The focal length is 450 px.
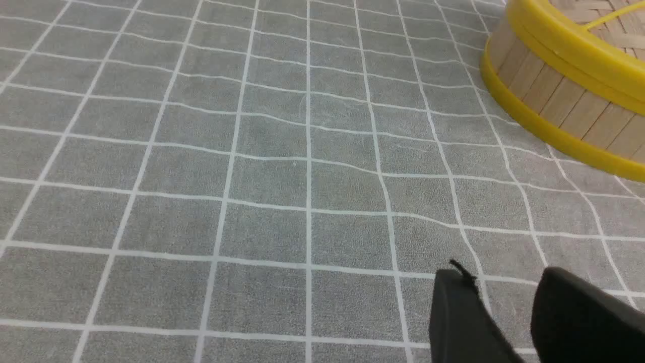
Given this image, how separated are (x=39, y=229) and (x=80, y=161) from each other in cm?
4.8

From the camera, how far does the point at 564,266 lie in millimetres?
267

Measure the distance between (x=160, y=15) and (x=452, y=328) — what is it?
1.179ft

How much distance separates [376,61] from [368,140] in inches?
4.27

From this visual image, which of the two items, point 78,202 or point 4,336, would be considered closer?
point 4,336

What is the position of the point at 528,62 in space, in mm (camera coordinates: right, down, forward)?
(158, -96, 353)

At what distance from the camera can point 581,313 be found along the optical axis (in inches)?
3.75

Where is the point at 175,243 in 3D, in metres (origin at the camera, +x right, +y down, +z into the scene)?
(-0.074, 0.028, 0.226)

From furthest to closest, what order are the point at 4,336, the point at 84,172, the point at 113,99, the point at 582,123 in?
the point at 582,123, the point at 113,99, the point at 84,172, the point at 4,336

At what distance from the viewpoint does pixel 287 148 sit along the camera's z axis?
0.290 m

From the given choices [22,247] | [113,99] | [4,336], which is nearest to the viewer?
[4,336]

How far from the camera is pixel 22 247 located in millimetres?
208

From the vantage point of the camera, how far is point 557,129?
0.351m

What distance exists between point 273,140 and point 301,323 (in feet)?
0.416

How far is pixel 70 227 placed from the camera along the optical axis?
0.220m

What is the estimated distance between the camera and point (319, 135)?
30.5cm

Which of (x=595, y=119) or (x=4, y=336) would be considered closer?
(x=4, y=336)

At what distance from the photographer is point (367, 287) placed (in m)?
0.230

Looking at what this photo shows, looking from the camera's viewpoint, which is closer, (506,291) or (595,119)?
(506,291)

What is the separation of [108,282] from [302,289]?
3.46 inches

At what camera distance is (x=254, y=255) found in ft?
0.753

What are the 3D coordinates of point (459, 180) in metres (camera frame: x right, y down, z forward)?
(0.089, -0.004, 0.302)

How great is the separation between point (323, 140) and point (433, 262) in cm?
10.8
